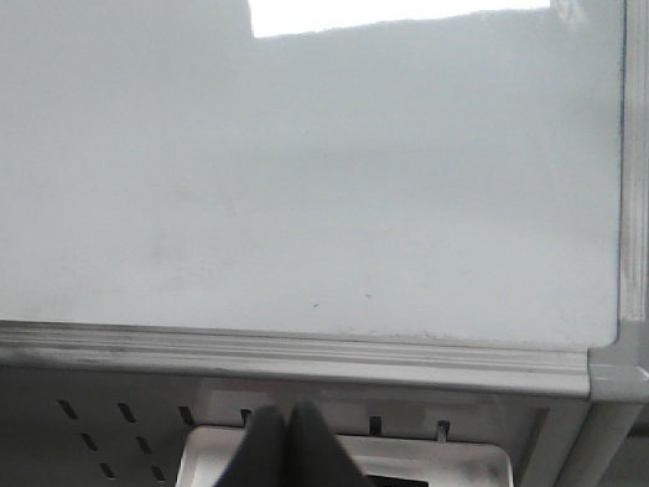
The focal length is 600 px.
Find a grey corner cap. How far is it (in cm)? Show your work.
Position in the image: (633, 371)
Opposite edges: (633, 321), (633, 402)
Size in pixels = 402 − 321 = 81 px
True size ≈ 3.1 cm
Distance from the camera = focal length × true size / size in pixels = 600 × 3.1 / 81 = 23.0 cm
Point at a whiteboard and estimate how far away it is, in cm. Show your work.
Position in the image: (121, 161)
Opposite edges: (257, 37), (257, 331)
Size in pixels = 331 − 37 = 294 px
True size ≈ 12.4 cm
Distance from the camera = focal length × true size / size in pixels = 600 × 12.4 / 294 = 25.3 cm
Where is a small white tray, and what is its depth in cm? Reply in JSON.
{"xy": [468, 476], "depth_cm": 37.5}
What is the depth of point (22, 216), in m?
0.268
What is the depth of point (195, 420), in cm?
39.3
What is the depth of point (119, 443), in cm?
42.6
